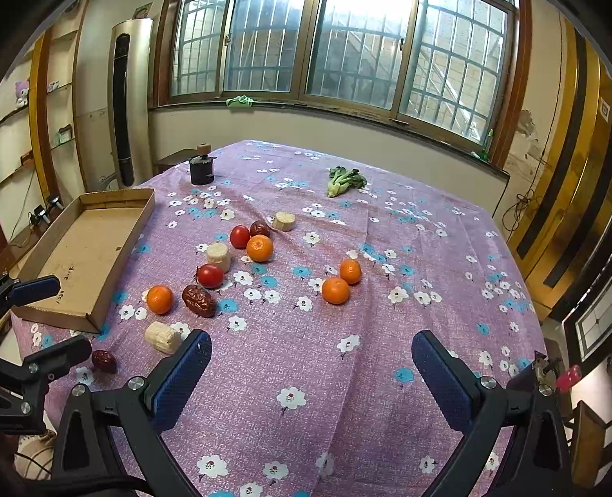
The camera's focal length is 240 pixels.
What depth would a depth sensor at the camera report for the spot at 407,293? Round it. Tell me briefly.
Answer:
The depth is 12 inches.
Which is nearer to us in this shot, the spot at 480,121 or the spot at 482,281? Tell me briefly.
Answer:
That's the spot at 482,281.
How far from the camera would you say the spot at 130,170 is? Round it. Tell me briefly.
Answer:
Roughly 61 inches.
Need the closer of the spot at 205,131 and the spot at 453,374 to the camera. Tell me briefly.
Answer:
Closer: the spot at 453,374
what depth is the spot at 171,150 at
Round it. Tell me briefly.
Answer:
I'd say 69 inches.
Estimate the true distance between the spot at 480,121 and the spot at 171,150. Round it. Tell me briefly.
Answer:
Roughly 94 inches.
